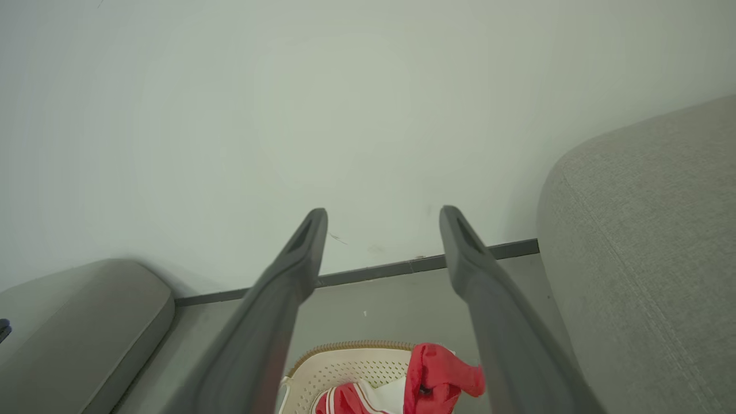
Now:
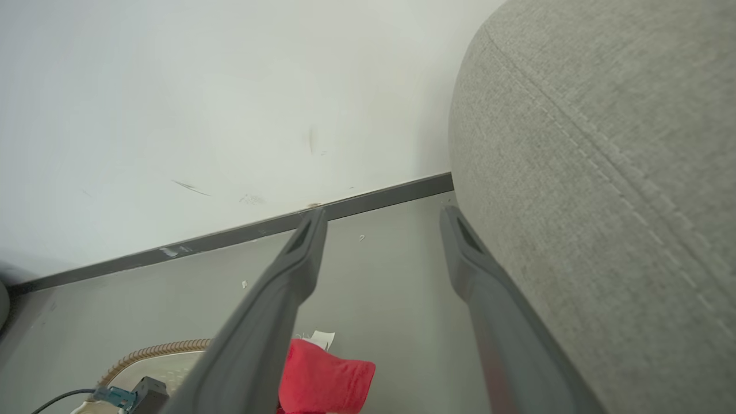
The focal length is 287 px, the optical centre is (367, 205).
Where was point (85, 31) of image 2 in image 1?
[308, 146]
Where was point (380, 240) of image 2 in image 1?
hidden
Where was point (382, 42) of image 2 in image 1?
[488, 155]
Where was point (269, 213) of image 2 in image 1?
[385, 260]
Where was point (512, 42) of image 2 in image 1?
[577, 185]
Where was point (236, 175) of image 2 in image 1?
[370, 231]
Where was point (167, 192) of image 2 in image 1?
hidden
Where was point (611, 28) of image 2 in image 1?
[622, 192]
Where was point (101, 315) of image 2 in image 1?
hidden
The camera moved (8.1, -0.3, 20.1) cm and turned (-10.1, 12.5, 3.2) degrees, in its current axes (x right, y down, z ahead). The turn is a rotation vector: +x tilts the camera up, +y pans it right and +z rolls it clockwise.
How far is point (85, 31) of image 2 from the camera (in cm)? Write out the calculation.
Same point in image 1: (308, 146)
Lens distortion: too large to triangulate
Estimated depth ~ 32.0 cm
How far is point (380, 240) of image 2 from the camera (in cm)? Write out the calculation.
Same point in image 1: hidden, so can't triangulate
Estimated depth ~ 52.0 cm
